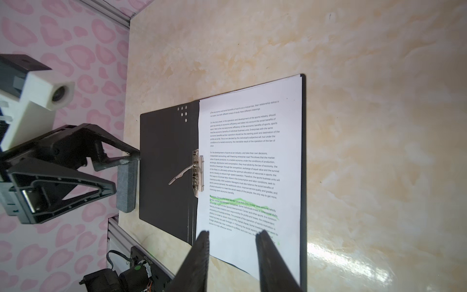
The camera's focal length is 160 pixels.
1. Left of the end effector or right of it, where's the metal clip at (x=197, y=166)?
Left, that's it.
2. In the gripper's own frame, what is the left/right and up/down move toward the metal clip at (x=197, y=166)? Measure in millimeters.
Shift 74 millimeters to the left and 114 millimeters down.
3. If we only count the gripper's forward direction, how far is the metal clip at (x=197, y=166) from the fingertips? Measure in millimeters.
About 244 millimeters, forward only.
